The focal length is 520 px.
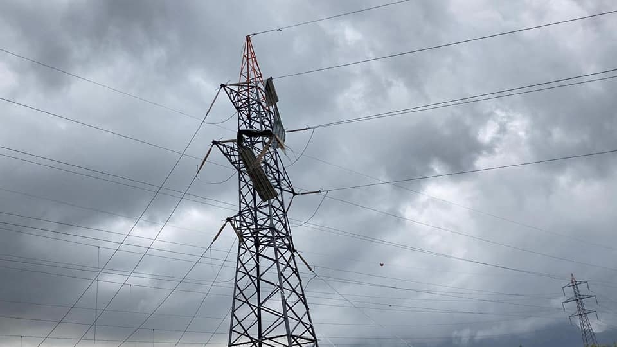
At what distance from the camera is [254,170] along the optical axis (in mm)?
33031

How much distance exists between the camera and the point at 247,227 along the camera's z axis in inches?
1257

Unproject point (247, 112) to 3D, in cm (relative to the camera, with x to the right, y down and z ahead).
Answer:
(-427, -427, 3653)

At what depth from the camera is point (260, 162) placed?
33.8 metres

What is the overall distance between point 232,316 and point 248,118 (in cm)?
1387

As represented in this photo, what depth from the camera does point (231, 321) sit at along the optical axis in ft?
94.9

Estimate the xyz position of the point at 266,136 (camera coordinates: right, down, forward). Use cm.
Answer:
(-278, -244, 3431)

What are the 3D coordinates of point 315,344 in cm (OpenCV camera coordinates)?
(41, 953, 2892)

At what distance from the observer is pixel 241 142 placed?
33.1 meters

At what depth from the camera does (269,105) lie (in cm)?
3716

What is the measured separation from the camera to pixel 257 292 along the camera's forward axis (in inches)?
1166

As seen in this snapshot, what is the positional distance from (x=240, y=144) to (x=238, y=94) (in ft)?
17.3

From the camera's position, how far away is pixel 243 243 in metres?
31.5

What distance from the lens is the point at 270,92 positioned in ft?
124
